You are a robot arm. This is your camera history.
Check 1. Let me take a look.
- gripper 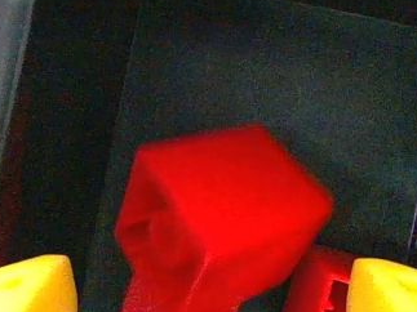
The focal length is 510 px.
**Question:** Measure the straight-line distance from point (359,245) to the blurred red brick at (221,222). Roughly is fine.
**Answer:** approximately 6 cm

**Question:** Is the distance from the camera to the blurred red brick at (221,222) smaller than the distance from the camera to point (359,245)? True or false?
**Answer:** true

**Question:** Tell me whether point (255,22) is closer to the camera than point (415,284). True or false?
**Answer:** false

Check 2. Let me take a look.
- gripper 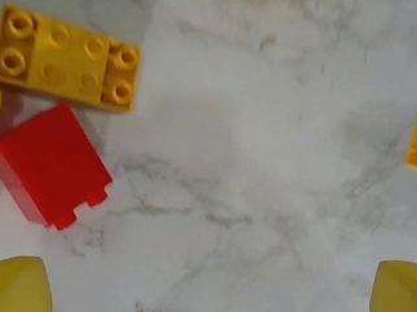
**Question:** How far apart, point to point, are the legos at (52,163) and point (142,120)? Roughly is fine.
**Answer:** approximately 7 cm

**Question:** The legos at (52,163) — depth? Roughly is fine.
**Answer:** approximately 19 cm

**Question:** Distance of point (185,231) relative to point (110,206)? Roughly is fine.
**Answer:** approximately 4 cm

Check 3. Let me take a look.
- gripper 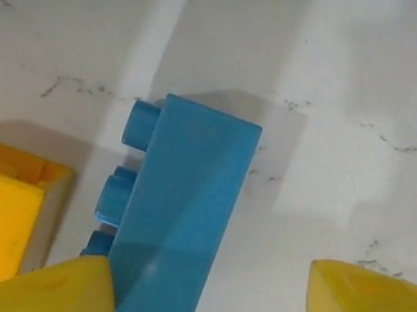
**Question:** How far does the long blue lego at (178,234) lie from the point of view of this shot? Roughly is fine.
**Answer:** approximately 10 cm

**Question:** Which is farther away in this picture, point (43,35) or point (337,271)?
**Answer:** point (43,35)

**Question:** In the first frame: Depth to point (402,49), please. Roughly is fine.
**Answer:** approximately 15 cm

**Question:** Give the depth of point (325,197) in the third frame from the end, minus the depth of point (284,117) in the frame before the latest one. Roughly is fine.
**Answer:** -17 cm

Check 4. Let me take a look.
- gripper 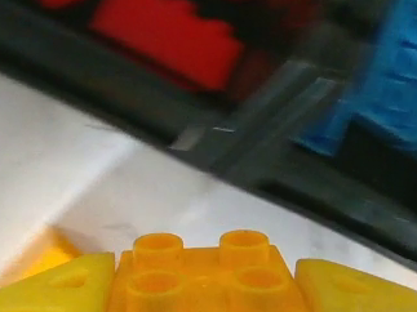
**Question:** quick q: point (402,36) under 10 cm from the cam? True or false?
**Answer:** false

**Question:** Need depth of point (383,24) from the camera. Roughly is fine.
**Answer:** approximately 15 cm

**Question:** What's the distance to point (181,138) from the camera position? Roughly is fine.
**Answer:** approximately 18 cm

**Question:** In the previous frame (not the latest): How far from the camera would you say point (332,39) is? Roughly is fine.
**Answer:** approximately 13 cm

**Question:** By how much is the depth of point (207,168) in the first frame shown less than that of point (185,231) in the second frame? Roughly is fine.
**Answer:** 14 cm

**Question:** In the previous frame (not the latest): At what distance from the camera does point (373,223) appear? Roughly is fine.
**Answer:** approximately 13 cm

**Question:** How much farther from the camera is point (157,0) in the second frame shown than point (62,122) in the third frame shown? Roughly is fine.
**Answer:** 14 cm

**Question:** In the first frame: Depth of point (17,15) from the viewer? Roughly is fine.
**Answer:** approximately 8 cm

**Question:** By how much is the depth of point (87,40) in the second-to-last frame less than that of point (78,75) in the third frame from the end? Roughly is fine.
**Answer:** 9 cm

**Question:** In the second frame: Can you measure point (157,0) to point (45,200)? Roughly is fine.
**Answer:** approximately 13 cm

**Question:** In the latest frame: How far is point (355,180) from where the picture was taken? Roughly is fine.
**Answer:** approximately 19 cm

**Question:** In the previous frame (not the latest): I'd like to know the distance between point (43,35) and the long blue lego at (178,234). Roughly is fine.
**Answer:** approximately 6 cm

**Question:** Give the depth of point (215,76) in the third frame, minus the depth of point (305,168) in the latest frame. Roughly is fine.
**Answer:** -6 cm

